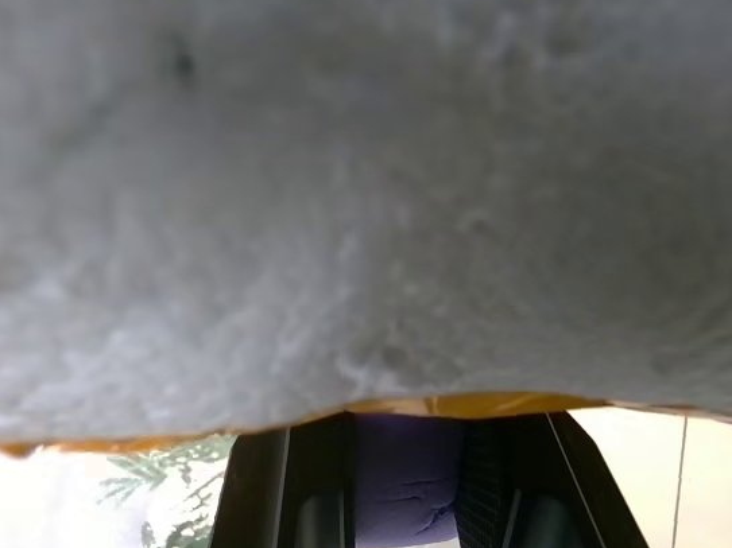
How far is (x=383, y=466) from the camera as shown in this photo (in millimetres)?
76

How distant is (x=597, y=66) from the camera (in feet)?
0.136

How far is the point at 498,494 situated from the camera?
0.218 feet

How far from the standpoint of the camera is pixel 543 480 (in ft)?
0.208

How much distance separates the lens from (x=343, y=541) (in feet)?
0.208

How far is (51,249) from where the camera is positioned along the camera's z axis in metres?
0.041

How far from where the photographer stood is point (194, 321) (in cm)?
4.7

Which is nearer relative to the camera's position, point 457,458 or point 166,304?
point 166,304

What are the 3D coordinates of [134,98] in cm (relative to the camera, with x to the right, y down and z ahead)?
(-1.7, -1.3, 3.8)

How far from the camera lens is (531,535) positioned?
6.4cm

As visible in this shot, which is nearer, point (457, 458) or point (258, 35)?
point (258, 35)

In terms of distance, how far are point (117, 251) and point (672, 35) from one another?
0.045 metres

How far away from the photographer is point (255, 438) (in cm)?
6.3

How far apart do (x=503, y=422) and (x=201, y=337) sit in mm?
41

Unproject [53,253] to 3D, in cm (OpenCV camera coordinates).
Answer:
(-2.5, -0.2, 4.1)

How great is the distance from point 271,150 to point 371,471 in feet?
0.169

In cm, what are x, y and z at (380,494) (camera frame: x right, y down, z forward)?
(0.2, 3.3, 7.8)

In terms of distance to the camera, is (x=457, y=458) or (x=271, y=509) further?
(x=457, y=458)
